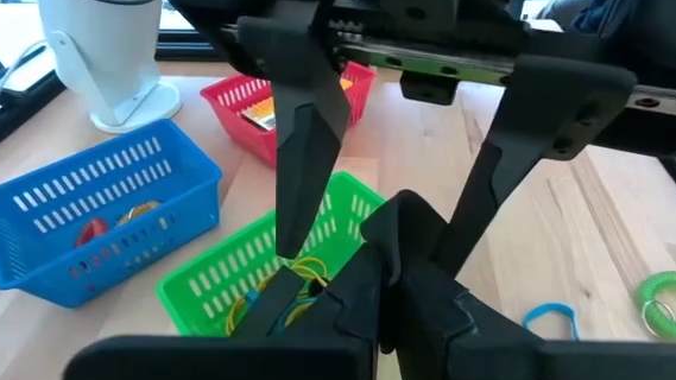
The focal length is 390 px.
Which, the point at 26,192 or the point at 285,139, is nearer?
the point at 285,139

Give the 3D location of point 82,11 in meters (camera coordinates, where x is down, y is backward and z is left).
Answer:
(-0.159, -0.344, 0.227)

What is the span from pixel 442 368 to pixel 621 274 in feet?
1.014

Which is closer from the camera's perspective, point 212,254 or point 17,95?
point 212,254

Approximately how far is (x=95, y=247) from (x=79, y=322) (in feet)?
0.216

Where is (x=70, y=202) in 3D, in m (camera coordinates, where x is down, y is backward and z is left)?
(0.011, -0.338, 0.234)

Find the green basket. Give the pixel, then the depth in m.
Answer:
(264, 278), 0.282 m

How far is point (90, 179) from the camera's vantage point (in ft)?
1.120

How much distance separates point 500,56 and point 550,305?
21.3 centimetres

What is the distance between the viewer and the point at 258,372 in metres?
0.036

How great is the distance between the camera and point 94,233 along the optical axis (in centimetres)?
30.9

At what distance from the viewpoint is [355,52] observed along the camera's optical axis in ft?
0.467

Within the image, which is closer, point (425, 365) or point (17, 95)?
point (425, 365)

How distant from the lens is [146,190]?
373mm

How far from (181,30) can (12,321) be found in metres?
0.480

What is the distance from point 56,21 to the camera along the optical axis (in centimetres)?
35.9

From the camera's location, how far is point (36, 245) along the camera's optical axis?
32.5 centimetres

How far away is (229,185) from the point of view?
0.380 meters
